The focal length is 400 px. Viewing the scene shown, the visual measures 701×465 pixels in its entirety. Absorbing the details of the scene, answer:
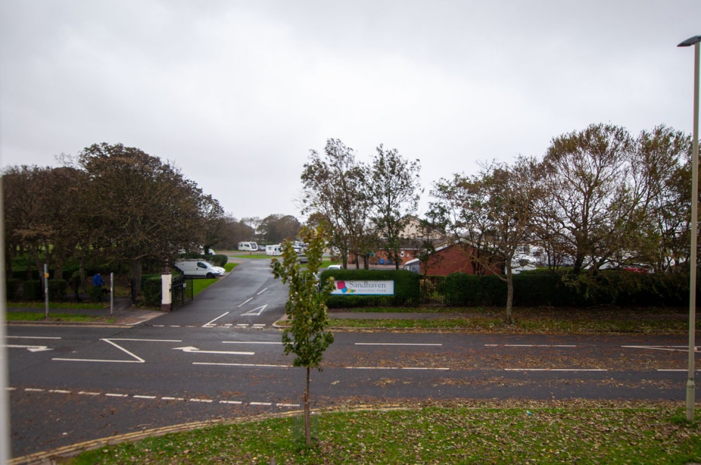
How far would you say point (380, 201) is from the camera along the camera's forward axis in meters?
26.1

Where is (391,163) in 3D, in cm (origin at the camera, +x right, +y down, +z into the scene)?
(265, -442, 2584)

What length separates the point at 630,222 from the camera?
18359 millimetres

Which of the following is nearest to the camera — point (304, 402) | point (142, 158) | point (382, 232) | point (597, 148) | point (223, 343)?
point (304, 402)

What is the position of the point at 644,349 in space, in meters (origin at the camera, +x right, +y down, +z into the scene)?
(11.09, 4.44, 15.22)

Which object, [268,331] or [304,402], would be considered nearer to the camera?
[304,402]

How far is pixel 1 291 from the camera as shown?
307 centimetres

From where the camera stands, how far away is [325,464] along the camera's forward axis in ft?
22.2

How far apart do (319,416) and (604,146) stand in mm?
19569

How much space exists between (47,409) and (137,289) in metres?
16.7

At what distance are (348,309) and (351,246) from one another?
4373 millimetres

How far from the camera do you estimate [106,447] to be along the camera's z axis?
24.4 feet

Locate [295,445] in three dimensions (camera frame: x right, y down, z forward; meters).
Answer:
(-1.01, 3.87, 7.34)

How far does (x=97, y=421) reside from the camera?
859 cm

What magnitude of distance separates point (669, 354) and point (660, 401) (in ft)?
19.9

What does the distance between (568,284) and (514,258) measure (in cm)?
378

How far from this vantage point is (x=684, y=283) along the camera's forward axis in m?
20.5

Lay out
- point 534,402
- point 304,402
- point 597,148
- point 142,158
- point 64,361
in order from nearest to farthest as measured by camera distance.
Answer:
point 304,402
point 534,402
point 64,361
point 597,148
point 142,158

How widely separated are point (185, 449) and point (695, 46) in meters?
13.6

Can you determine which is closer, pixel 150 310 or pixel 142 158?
pixel 150 310

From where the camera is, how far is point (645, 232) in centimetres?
1797

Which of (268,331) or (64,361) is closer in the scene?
(64,361)

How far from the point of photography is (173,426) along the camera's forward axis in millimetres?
8406
